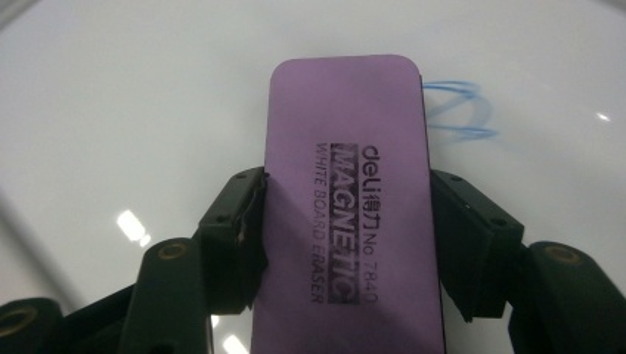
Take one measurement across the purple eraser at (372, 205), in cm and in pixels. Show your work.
Physical size ≈ 4.3 cm
Edges: (266, 205), (430, 205)
Apparent size = 430 - 266 = 164 px
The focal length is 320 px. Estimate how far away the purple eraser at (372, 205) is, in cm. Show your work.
Distance = focal length × physical size / apparent size = 320 × 4.3 / 164 = 8.4 cm
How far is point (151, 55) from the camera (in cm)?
15.5
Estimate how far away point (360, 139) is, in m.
0.09
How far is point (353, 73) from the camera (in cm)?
9.4
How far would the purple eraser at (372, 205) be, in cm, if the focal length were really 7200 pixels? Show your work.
Distance = focal length × physical size / apparent size = 7200 × 4.3 / 164 = 188.8 cm
